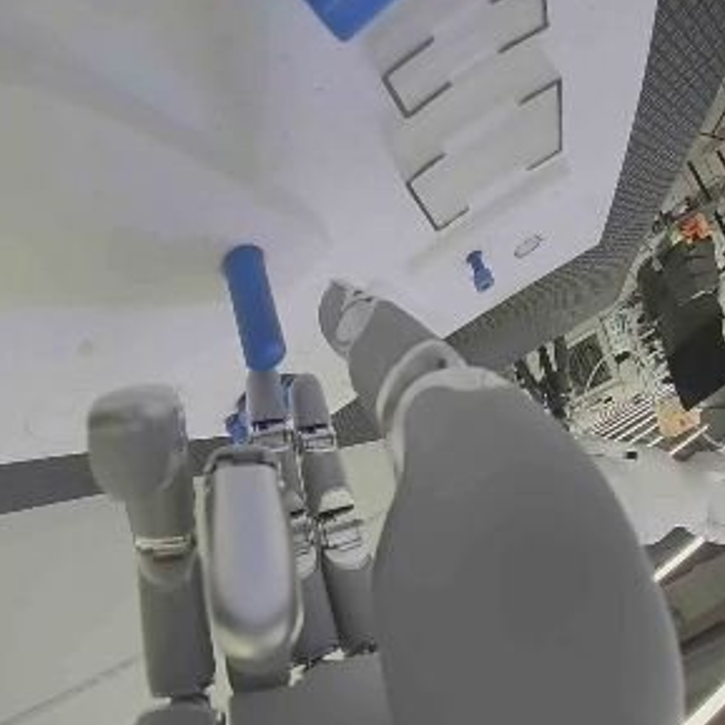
* **deeper object, the small blue peg at <252, 309> vs pixel <400, 277>:** pixel <400, 277>
* **deeper object, pixel <149, 322> vs pixel <164, 216>:** pixel <149, 322>
* **deeper object, pixel <377, 254> vs pixel <282, 267>:** pixel <377, 254>
* **deeper object, pixel <613, 267> vs pixel <395, 141>:** pixel <613, 267>
* **the small blue peg at <252, 309> distance from pixel <282, 267> (centimeters):** 4.3
